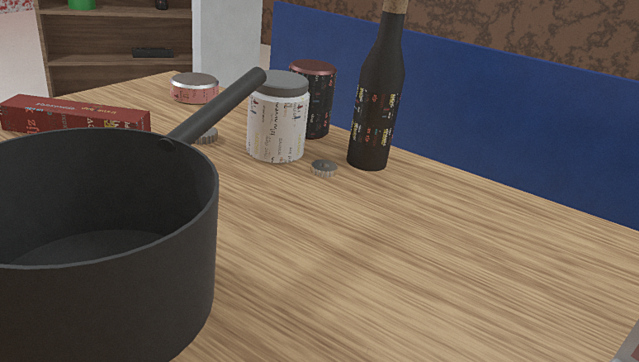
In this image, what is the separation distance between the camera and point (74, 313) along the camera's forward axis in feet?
0.926

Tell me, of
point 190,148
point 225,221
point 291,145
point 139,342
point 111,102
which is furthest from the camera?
point 111,102

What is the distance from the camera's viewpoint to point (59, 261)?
16.79 inches

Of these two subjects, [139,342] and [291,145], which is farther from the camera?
[291,145]

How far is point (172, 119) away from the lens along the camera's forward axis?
747mm

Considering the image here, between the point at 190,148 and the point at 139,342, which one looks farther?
the point at 190,148

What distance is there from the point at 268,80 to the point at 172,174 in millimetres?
225

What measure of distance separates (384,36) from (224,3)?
5.408ft

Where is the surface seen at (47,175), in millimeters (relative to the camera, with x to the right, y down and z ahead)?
(-247, -5, 421)

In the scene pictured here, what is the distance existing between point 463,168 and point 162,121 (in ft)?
2.192

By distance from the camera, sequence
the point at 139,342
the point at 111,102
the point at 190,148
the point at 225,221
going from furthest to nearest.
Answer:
the point at 111,102 > the point at 225,221 > the point at 190,148 > the point at 139,342

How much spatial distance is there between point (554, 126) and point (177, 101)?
724mm

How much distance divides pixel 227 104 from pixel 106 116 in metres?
0.243

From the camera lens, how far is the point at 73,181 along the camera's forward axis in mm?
437

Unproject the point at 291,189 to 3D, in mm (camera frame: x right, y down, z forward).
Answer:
(-37, 11, 597)

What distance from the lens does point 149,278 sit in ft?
0.984

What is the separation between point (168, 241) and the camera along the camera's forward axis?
0.981ft

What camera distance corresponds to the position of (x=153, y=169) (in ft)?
1.462

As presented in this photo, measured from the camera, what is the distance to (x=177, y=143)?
422mm

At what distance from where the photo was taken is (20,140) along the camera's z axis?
39.2 cm

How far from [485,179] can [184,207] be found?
0.443 m

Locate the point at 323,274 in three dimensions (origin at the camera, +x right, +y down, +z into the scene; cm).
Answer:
(0.4, 9.2, 46.1)
